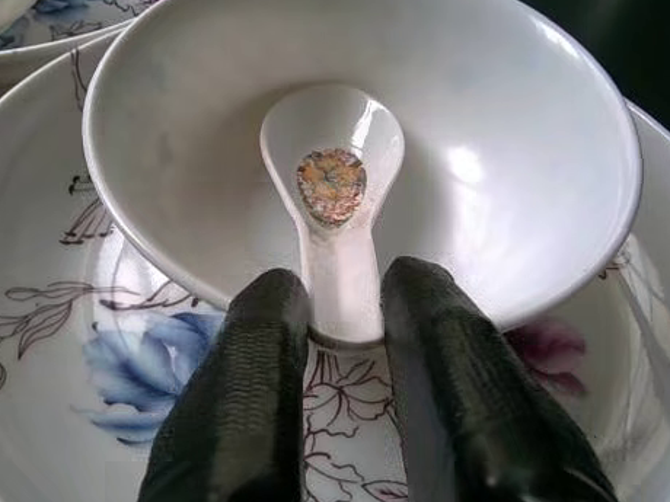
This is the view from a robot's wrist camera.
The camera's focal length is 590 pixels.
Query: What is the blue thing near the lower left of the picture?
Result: a flower design on a dish
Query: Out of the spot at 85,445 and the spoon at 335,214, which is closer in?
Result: the spot at 85,445
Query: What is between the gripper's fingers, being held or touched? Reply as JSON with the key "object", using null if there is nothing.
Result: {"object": "white spoon"}
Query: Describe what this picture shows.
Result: Two dark gripper fingers are on either side of the handle of a white spoon with a colourful spot in its scoop, in front of a white bowl that sits on a flower-patterned dish.
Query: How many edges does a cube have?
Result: A cube has 12 edges.
